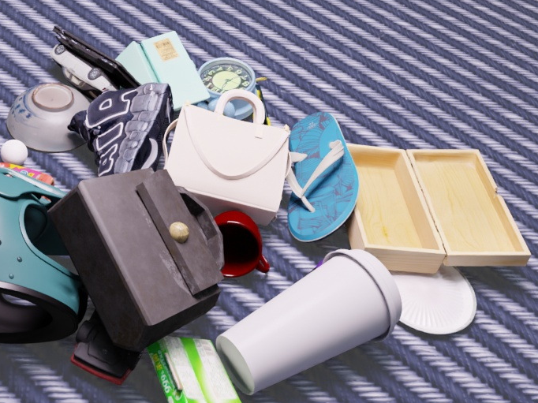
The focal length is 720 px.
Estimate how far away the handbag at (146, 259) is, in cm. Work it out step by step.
Opposite edges: (94, 177), (172, 332)
Real span ≈ 21.1 cm
Span in the image = √((172 - 94)² + (332 - 177)²) = 174 px
Distance = focal length × real span / span in the image = 720 × 21.1 / 174 = 87.3 cm
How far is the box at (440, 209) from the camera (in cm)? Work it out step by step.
Opposite edges: (348, 238), (523, 238)
Real span ≈ 27.3 cm
Span in the image = 523 - 348 = 175 px
Distance = focal length × real span / span in the image = 720 × 27.3 / 175 = 112.3 cm
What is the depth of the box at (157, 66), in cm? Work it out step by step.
Opposite edges: (137, 41), (177, 110)
Real span ≈ 13.5 cm
Span in the image = √((177 - 137)² + (110 - 41)²) = 80 px
Distance = focal length × real span / span in the image = 720 × 13.5 / 80 = 121.5 cm
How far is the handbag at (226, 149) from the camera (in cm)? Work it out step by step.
Opposite edges: (256, 95), (256, 223)
Real span ≈ 19.4 cm
Span in the image = 223 - 95 = 128 px
Distance = focal length × real span / span in the image = 720 × 19.4 / 128 = 109.1 cm
